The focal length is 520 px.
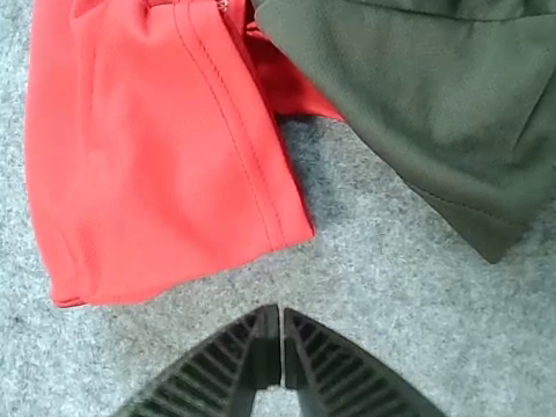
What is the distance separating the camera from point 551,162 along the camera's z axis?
183 millimetres

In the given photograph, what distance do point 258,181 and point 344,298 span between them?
0.200 feet

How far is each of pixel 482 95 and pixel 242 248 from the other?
103 millimetres

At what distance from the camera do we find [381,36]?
18.0 cm

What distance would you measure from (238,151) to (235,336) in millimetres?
100

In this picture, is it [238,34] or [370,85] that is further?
[238,34]

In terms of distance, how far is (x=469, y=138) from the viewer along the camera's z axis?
0.599 ft

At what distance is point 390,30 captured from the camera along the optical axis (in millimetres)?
180

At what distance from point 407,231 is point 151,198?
0.101m

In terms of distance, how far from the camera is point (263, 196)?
0.665 ft

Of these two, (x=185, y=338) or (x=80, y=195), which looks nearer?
(x=80, y=195)

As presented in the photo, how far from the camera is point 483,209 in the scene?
0.575 ft

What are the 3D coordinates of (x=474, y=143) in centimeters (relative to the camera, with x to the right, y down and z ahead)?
(6.9, -2.3, 18.3)

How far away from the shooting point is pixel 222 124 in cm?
20.1

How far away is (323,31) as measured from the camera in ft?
0.578

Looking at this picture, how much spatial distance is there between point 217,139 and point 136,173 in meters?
0.034

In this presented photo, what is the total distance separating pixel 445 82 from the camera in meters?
0.184

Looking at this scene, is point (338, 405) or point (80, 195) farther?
point (80, 195)

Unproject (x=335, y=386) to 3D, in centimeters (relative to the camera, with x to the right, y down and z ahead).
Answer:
(1.1, 3.4, 9.8)

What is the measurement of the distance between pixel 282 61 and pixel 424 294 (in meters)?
0.110

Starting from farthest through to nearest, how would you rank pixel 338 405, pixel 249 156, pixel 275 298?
1. pixel 275 298
2. pixel 249 156
3. pixel 338 405

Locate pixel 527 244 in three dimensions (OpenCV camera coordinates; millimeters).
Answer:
(94, 14, 193)

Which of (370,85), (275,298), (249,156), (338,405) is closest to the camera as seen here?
(338,405)
